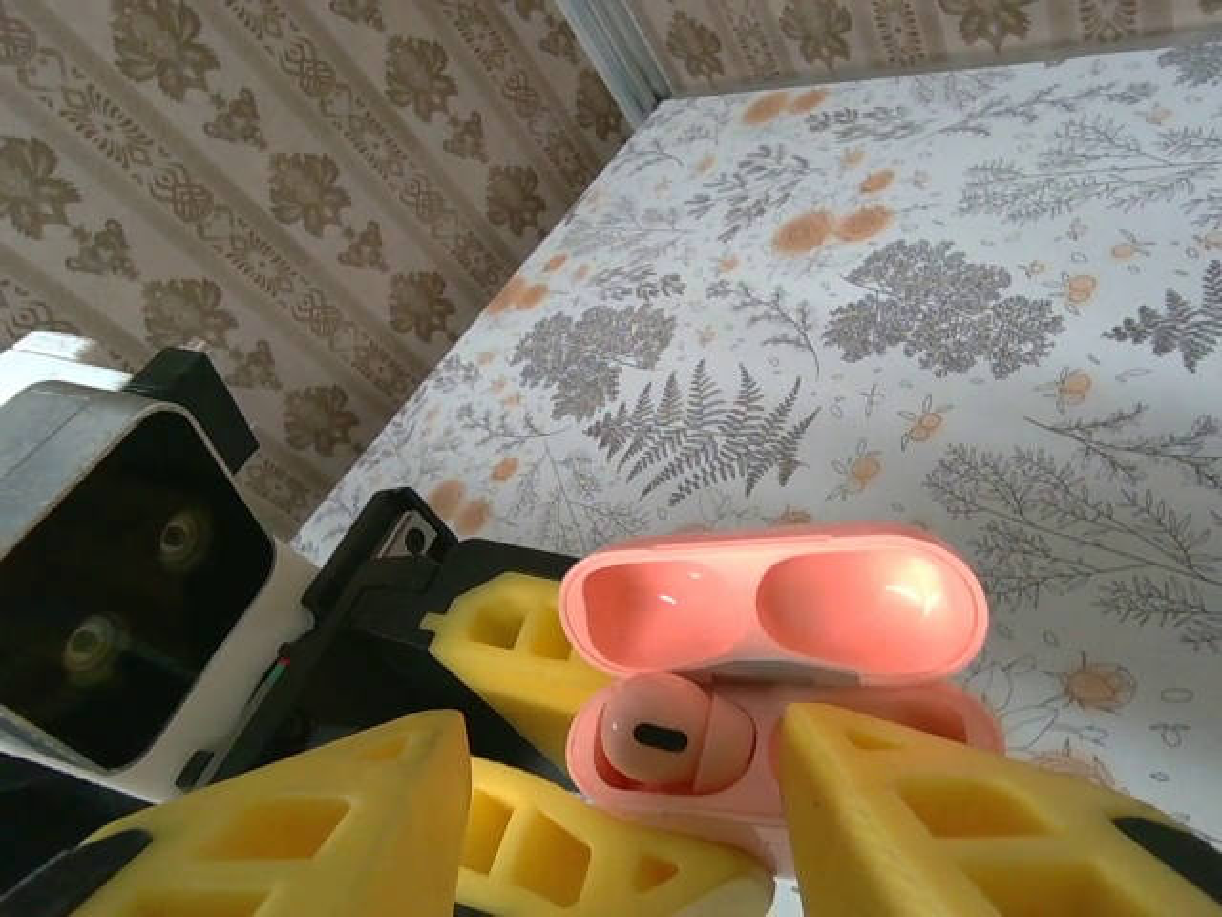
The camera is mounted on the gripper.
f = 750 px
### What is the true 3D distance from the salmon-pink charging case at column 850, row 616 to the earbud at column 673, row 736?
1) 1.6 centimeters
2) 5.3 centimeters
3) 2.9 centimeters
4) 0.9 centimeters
3)

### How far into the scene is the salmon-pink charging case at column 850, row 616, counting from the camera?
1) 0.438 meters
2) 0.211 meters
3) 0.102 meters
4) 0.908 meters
3)

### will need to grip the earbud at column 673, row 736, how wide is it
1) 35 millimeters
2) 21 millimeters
2)

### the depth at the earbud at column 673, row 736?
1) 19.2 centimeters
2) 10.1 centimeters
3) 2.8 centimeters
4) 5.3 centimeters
2)

